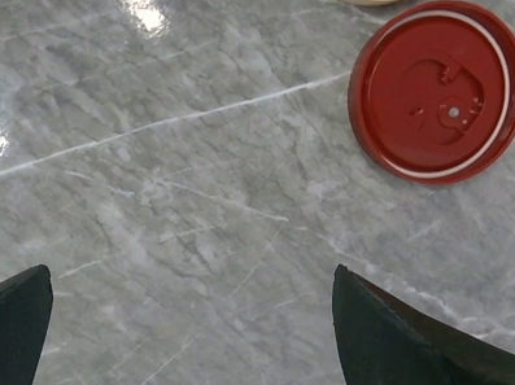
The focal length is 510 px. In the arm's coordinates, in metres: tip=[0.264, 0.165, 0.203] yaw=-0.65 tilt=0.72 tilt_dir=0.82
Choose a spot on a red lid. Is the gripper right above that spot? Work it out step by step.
Red lid: pixel (437, 99)
Spot straight below the gripper: (175, 198)
Gap right in the picture ≈ 0.176 m
Gap up in the picture ≈ 0.066 m
Picture right, in the arm's axes = (cos(yaw), sin(yaw)) = (cos(-0.65), sin(-0.65)) = (0.796, -0.605)
Picture up, in the arm's axes = (-sin(yaw), cos(yaw)) = (0.605, 0.796)
Move = gap right × picture right + gap up × picture up = 0.176 × (0.796, -0.605) + 0.066 × (0.605, 0.796) = (0.180, -0.054) m
Goal = tip + move = (0.264, 0.165) + (0.180, -0.054) = (0.444, 0.111) m
Length of the move = √(0.180² + (-0.054)²) = 0.188 m
Lined up (within 0.02 m)? 0.188 ≥ 0.02, so no
